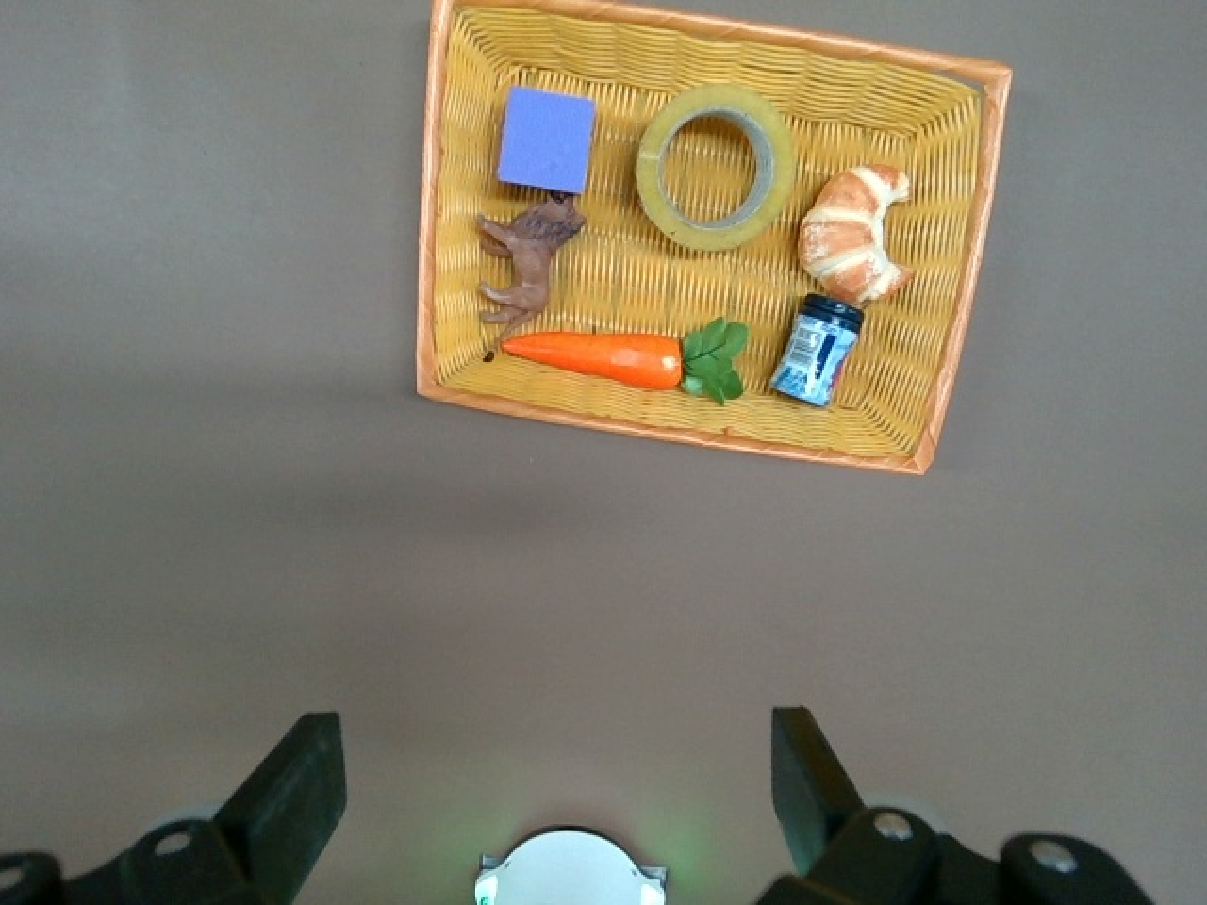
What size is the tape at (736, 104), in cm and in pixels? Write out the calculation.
Real size ≈ 10.8 cm
Edges: (715, 85), (715, 249)
Size in the image = 249 − 85 = 164 px
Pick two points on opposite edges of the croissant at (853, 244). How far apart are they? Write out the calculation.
Real size ≈ 9.7 cm
Edges: (851, 168), (856, 304)
Size in the image = √((856 − 851)² + (304 − 168)²) = 136 px
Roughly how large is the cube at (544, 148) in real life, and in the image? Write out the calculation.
Real size ≈ 6.2 cm
Edges: (539, 187), (553, 92)
Size in the image = √((553 − 539)² + (187 − 92)²) = 96 px
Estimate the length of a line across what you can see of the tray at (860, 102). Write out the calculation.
Real size ≈ 39.3 cm
Edges: (423, 188), (977, 271)
Size in the image = √((977 − 423)² + (271 − 188)²) = 560 px
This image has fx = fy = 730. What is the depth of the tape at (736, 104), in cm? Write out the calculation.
Distance from the camera = focal length × real size ÷ size in the image = 730 × 10.8 ÷ 164 = 48.1 cm
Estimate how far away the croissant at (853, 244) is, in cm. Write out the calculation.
Distance from the camera = focal length × real size ÷ size in the image = 730 × 9.7 ÷ 136 = 52.1 cm
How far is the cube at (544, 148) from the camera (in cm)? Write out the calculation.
Distance from the camera = focal length × real size ÷ size in the image = 730 × 6.2 ÷ 96 = 47.1 cm
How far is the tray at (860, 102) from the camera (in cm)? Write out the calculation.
Distance from the camera = focal length × real size ÷ size in the image = 730 × 39.3 ÷ 560 = 51.2 cm
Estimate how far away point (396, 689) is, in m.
0.660
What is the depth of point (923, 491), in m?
0.613
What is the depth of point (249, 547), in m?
0.634
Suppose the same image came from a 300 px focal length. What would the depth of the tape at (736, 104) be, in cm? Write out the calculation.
Distance from the camera = focal length × real size ÷ size in the image = 300 × 10.8 ÷ 164 = 19.8 cm
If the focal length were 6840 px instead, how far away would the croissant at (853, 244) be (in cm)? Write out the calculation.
Distance from the camera = focal length × real size ÷ size in the image = 6840 × 9.7 ÷ 136 = 487.9 cm
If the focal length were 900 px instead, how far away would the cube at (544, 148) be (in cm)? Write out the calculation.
Distance from the camera = focal length × real size ÷ size in the image = 900 × 6.2 ÷ 96 = 58.1 cm
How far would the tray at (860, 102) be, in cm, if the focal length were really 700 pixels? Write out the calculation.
Distance from the camera = focal length × real size ÷ size in the image = 700 × 39.3 ÷ 560 = 49.1 cm
